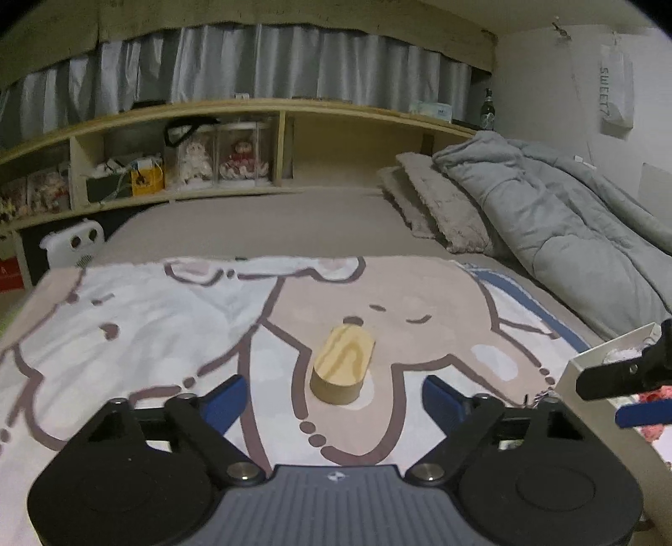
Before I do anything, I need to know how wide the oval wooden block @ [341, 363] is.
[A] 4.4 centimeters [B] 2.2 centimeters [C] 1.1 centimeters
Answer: A
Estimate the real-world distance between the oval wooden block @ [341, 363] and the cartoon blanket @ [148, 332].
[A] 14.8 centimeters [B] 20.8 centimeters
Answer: B
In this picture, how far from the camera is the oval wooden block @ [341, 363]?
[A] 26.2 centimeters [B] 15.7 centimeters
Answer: A
